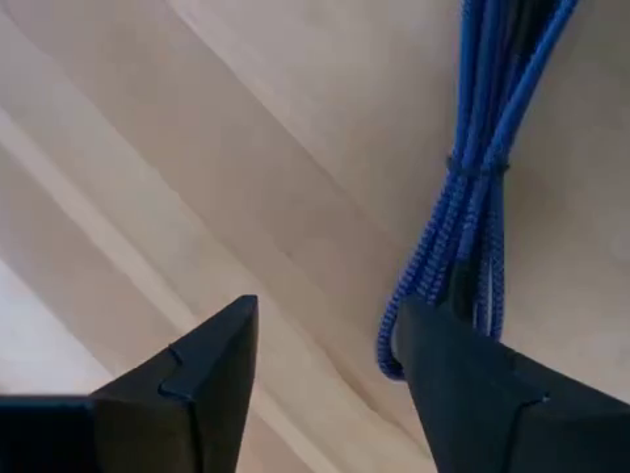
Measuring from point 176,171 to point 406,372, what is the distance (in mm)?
112

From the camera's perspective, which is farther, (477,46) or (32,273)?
(32,273)

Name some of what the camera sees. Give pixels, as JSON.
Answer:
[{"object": "cable", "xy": [481, 171]}]

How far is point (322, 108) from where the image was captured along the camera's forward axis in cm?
14.3

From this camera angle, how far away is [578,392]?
6.3cm

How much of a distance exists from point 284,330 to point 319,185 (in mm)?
60

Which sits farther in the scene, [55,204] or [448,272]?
[55,204]

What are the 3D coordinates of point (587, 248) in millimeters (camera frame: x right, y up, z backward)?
(84, -4, -136)

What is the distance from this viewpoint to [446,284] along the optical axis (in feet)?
0.454

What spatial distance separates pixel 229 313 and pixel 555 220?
106 mm

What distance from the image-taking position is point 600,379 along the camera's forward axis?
14.6 cm

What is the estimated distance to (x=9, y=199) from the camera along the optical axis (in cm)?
18.3

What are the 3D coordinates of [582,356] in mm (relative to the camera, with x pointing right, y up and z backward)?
(88, -40, -145)

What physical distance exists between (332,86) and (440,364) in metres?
0.095

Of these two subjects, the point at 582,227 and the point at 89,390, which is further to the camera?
the point at 89,390

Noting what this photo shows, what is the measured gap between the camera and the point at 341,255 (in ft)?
0.508

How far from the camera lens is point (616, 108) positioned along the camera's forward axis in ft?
0.410

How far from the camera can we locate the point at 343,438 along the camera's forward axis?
17.5 cm
